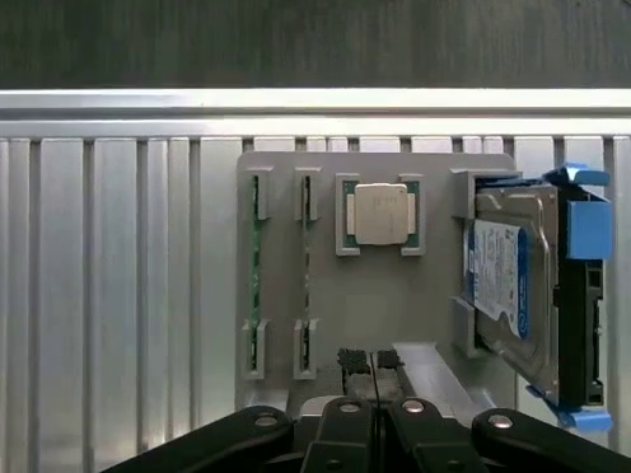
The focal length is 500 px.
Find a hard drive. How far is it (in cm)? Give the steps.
Position in the image: (537, 287)
Edge pixels: (532, 386), (537, 185)
Apparent size = √((537 - 532)² + (386 - 185)²) = 201 px
Real size ≈ 10.1 cm
Distance from the camera = focal length · real size / apparent size = 500 · 10.1 / 201 = 25.1 cm
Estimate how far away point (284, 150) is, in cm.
37.9
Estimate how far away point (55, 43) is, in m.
1.193
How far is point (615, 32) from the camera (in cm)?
127.4
